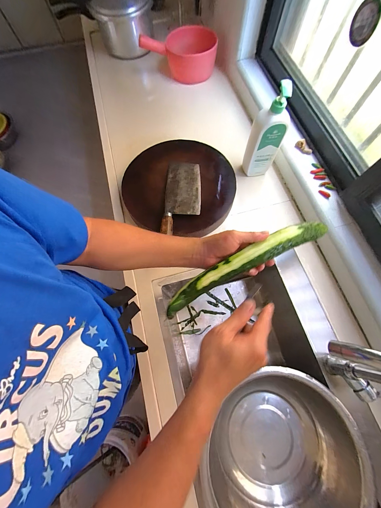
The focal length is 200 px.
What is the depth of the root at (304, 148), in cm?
65.2
